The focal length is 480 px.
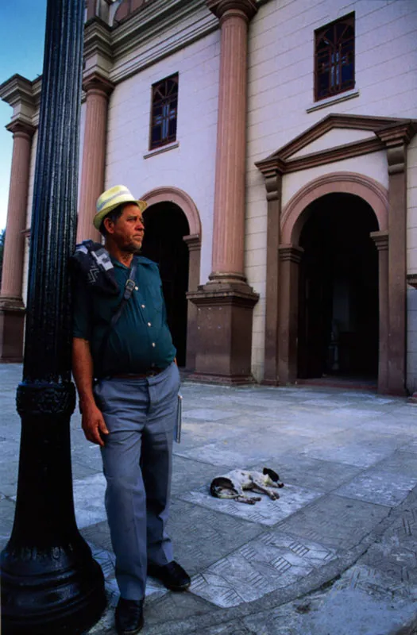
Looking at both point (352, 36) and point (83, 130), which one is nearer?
point (352, 36)

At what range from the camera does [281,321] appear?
10719 millimetres

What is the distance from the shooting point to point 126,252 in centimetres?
214

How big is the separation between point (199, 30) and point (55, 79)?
12.6 metres

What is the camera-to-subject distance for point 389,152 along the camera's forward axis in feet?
29.7

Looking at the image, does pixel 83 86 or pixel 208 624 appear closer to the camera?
pixel 208 624

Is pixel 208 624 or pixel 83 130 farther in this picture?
pixel 83 130

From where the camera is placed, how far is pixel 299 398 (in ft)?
27.7

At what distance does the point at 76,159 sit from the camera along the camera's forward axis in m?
2.07

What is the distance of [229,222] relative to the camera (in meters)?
10.9

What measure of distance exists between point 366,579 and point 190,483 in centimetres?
150

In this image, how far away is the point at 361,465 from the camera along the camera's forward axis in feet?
12.5

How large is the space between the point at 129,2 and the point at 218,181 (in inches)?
333

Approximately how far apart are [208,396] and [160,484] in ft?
20.6

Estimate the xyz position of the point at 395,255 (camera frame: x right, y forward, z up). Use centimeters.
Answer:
(352, 896, 117)

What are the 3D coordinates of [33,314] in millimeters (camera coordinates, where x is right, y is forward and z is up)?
(-692, 1889, 11)

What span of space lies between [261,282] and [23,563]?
9.57m

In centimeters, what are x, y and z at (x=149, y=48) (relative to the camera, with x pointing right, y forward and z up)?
(-173, 1407, 796)

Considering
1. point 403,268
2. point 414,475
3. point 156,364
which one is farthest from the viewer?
point 403,268

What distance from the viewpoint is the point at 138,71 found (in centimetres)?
1445

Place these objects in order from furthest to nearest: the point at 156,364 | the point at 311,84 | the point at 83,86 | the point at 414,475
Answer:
the point at 83,86, the point at 311,84, the point at 414,475, the point at 156,364

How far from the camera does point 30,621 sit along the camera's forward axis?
1650 millimetres

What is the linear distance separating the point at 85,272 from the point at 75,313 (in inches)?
7.0
